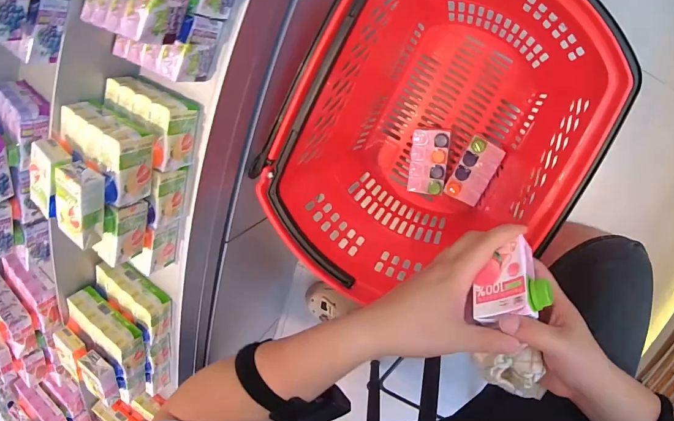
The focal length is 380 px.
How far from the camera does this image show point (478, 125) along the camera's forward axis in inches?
28.52

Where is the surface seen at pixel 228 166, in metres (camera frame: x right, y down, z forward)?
(-0.140, -0.055, 0.473)

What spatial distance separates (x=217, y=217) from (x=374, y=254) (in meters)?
0.25

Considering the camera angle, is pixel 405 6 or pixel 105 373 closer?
pixel 105 373

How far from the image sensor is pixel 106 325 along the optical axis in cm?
45.3

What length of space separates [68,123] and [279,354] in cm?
33.6

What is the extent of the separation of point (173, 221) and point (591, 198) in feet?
2.82

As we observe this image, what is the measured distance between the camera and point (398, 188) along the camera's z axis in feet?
2.60

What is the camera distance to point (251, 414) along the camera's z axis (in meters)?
0.30

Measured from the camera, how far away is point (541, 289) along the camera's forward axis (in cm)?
26.4

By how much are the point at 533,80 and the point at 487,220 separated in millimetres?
303

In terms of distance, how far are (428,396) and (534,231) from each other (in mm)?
387

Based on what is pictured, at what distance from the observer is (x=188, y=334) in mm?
550

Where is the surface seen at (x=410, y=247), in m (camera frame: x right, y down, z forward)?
(0.128, 0.065, 0.656)

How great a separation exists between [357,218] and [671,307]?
90.8 cm

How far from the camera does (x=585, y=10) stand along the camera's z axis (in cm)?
32.0

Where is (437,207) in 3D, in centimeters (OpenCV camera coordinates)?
(21.3, -0.5, 78.6)

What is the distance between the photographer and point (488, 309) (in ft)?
0.93

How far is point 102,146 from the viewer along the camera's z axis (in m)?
0.33
